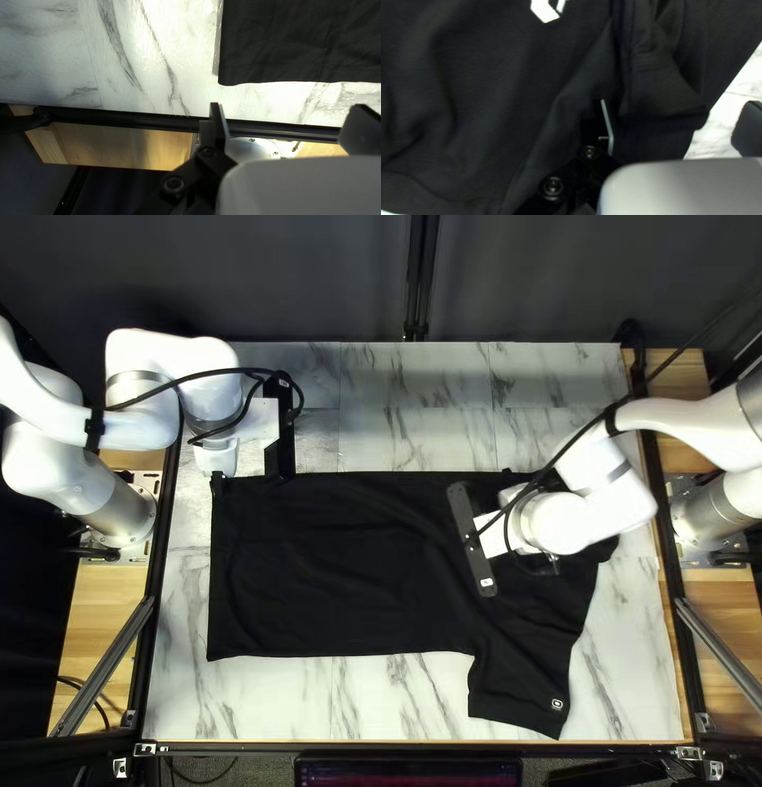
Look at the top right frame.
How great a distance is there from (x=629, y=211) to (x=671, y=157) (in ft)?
0.635

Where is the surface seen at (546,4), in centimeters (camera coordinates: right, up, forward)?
(-1.5, 5.9, 14.0)

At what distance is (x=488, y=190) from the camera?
0.207 metres

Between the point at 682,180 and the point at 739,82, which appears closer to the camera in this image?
the point at 682,180

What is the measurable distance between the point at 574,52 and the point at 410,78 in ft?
0.326

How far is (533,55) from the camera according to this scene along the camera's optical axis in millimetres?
155

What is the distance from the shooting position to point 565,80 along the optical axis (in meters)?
0.175

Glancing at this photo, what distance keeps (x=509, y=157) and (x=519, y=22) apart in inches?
4.16

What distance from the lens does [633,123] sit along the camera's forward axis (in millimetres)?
205

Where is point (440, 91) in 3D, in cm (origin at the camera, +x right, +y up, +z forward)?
(-7.9, 1.0, 14.7)

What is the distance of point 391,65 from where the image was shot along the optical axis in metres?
0.132

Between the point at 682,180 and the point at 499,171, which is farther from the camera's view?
the point at 499,171

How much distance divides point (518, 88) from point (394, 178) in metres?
0.111

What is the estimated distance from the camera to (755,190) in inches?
2.67

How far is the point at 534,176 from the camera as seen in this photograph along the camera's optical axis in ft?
0.668

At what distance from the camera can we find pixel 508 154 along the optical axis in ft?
0.632

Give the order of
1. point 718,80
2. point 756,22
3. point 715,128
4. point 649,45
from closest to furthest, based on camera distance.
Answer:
point 649,45, point 756,22, point 718,80, point 715,128

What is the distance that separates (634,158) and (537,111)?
102 mm

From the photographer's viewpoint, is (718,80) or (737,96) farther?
(737,96)

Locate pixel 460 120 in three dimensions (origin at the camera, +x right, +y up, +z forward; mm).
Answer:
(-74, -9, 164)

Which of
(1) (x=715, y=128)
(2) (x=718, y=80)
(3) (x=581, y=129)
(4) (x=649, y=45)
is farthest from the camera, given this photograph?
(1) (x=715, y=128)

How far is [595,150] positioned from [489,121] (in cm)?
9.5

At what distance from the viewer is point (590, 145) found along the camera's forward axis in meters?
0.107
